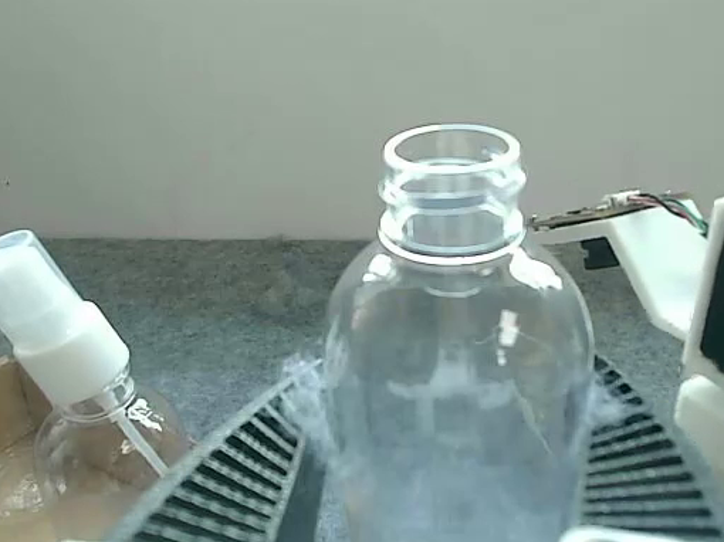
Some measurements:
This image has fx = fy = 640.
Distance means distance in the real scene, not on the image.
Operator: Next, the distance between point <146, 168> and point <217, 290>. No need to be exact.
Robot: 11cm
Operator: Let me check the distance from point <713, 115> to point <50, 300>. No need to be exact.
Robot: 44cm
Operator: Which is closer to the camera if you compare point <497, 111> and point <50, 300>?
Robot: point <50, 300>
